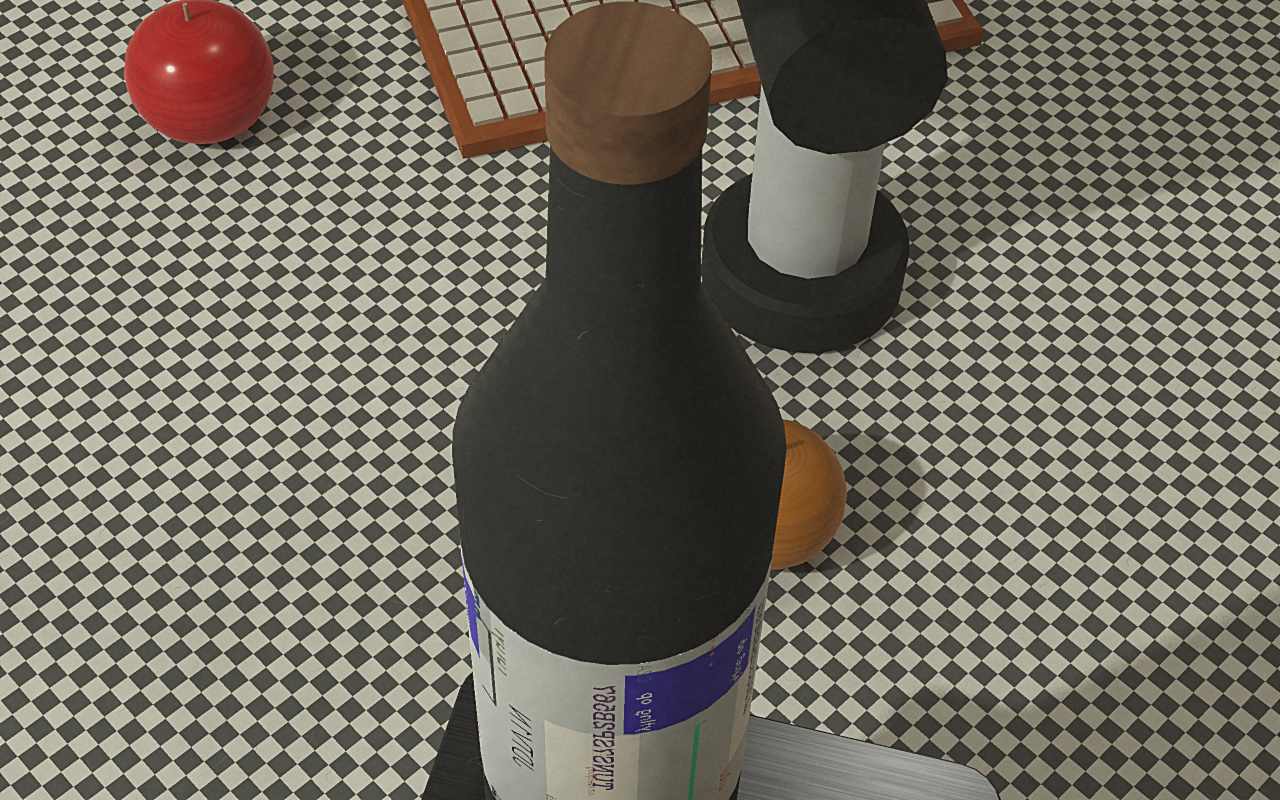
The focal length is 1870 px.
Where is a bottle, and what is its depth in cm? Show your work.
Location: (618, 454)
Edges: (462, 400), (775, 400)
Size in pixels = 775 - 462 = 313 px
Actual size ~ 7.0 cm
Distance = focal length * actual size / size in pixels = 1870 * 7.0 / 313 = 41.8 cm
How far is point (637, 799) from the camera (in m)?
0.486
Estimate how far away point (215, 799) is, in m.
0.764
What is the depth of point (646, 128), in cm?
32.7
